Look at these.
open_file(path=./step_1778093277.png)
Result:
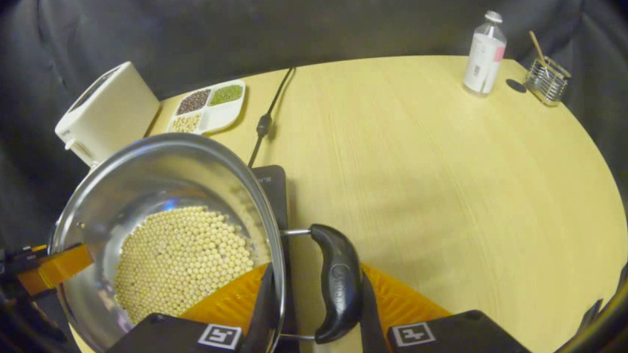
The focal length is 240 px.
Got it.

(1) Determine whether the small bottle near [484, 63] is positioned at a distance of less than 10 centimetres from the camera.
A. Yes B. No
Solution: B.
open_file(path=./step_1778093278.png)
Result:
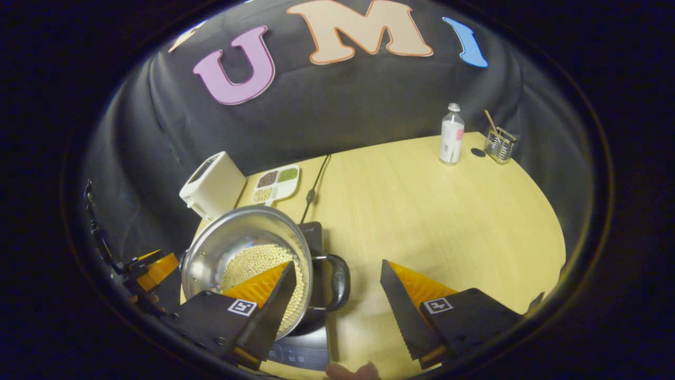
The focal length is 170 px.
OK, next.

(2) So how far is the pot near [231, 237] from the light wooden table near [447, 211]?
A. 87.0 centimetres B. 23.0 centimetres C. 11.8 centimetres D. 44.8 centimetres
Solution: D.
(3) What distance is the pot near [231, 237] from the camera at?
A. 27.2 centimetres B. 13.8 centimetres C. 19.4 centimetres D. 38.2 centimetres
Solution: A.
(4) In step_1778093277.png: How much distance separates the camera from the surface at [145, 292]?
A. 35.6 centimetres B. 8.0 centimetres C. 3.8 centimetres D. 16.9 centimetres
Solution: D.
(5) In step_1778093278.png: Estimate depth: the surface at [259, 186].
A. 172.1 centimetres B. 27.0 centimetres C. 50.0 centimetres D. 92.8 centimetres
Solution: C.
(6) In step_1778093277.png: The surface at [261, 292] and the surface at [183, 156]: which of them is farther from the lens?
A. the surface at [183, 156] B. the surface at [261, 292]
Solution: A.
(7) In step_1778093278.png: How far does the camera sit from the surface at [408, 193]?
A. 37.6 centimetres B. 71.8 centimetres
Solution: A.
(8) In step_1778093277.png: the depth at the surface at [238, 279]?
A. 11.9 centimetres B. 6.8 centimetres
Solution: A.
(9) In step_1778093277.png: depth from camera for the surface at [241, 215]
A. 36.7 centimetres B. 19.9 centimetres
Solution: B.
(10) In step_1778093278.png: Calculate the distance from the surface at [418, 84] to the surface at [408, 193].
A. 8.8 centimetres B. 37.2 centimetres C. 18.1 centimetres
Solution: B.
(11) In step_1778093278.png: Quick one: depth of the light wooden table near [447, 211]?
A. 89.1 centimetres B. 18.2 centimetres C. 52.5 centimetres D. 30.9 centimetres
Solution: D.
